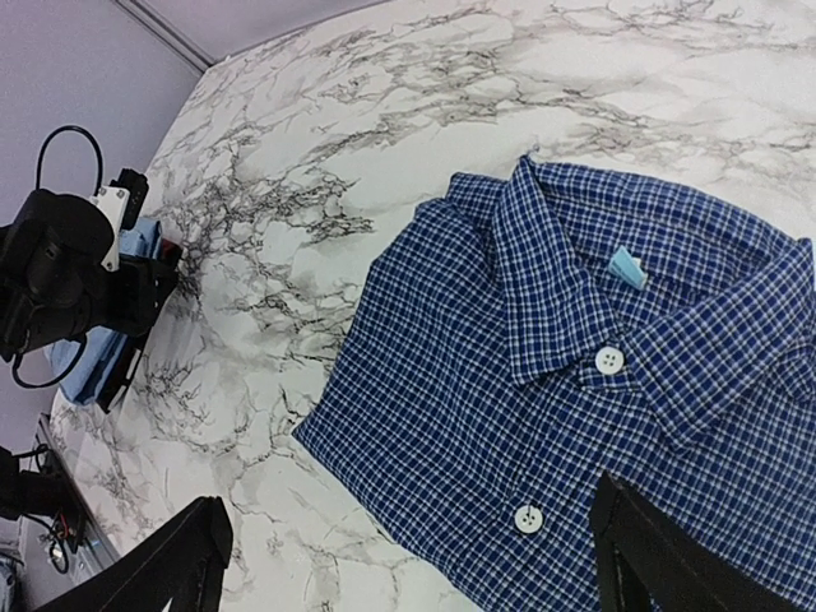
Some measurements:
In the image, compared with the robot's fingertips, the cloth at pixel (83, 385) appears higher.
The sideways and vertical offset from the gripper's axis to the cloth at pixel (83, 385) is 0.338 meters to the left and 0.161 meters down.
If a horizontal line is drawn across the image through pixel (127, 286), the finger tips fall below it.
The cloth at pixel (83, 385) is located 0.449 meters from the end effector's fingertips.
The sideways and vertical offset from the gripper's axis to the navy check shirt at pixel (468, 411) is 0.032 meters to the right and 0.044 meters down.
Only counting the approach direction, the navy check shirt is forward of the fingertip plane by 0.094 meters.
